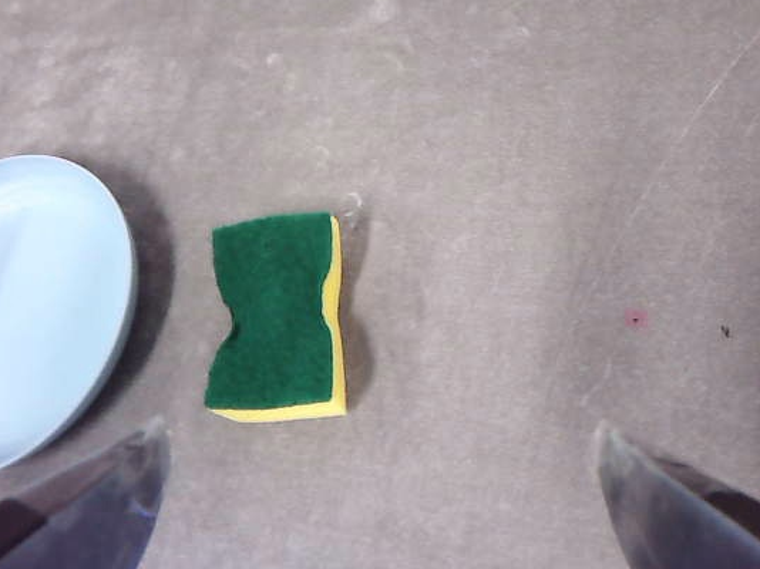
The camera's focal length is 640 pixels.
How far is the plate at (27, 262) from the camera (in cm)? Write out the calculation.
Real size ≈ 18.4 cm
Opposite edges: (27, 155), (27, 453)
Size in the image = 453 - 155 = 298 px
Distance = focal length × real size / size in the image = 640 × 18.4 / 298 = 39.5 cm
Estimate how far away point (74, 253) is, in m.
0.394
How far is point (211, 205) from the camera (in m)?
0.385
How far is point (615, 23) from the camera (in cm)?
34.6
